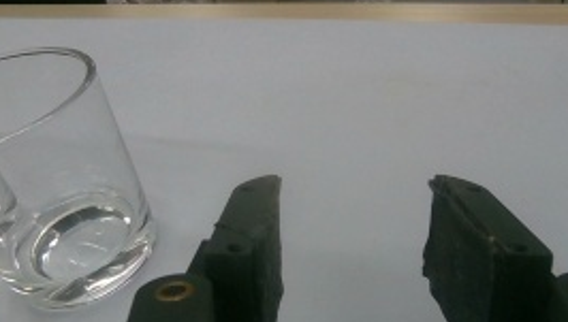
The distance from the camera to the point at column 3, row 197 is 15.4 centimetres.
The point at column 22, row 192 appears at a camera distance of 15.5 centimetres.
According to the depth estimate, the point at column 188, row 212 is 23.1 centimetres from the camera.
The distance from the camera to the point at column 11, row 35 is 46.0 centimetres.
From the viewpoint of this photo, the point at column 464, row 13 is 40.9 centimetres away.
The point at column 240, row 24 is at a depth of 40.2 centimetres.
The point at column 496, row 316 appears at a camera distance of 7.1 centimetres.
